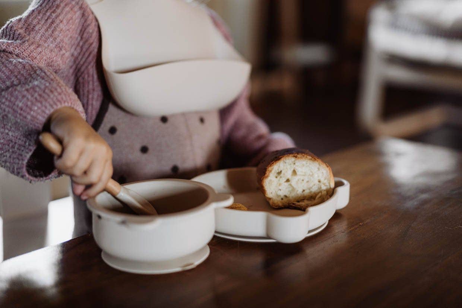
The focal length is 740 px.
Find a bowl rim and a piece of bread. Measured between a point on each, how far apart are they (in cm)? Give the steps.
Bowl rim: at (147, 218), depth ~ 61.1 cm
Piece of bread: at (294, 179), depth ~ 75.0 cm
Difference in the image plane ~ 13.7 cm
Depth difference = 75.0 - 61.1 = 13.9 cm
Total distance = sqrt(difference in the image plane**2 + depth difference**2) = sqrt(13.7**2 + 13.9**2) = 19.5 cm
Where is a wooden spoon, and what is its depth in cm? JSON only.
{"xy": [111, 184], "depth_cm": 66.6}
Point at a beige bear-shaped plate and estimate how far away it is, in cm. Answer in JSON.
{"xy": [264, 211], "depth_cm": 68.7}
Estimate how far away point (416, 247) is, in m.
0.702
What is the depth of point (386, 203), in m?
0.810
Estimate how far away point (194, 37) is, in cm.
85.8
